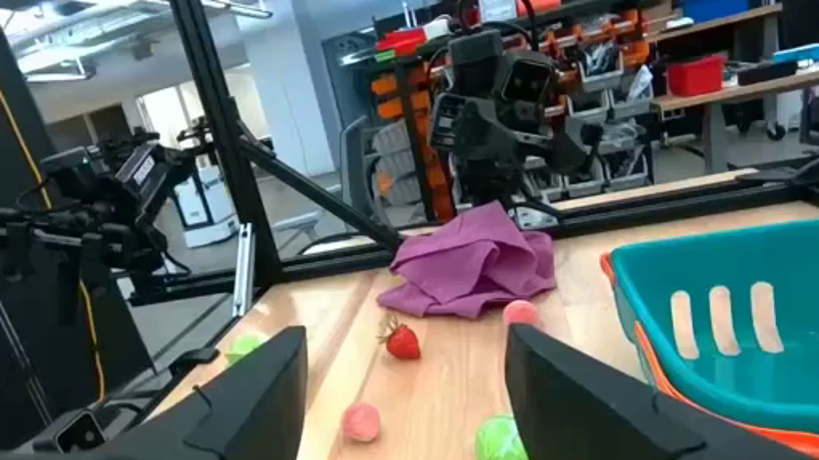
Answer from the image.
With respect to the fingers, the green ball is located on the right.
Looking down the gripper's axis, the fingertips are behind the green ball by 15 centimeters.
